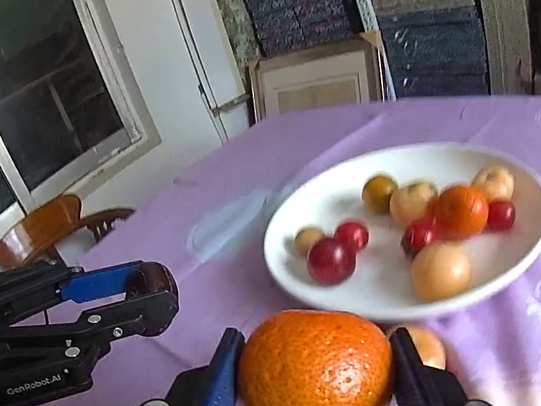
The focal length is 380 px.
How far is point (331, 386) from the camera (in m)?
0.095
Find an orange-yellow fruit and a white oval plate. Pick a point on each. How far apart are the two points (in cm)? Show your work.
Orange-yellow fruit: pixel (313, 370), depth ~ 9.6 cm
White oval plate: pixel (379, 289), depth ~ 29.7 cm
Offset in the image plane ~ 5.2 cm
Depth offset = 29.7 - 9.6 = 20.1 cm
Total distance = sqrt(offset in the image plane**2 + depth offset**2) = sqrt(5.2**2 + 20.1**2) = 20.8 cm
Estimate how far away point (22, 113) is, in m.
1.070
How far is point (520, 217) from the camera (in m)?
0.296
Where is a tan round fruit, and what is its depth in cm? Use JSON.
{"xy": [441, 269], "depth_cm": 25.3}
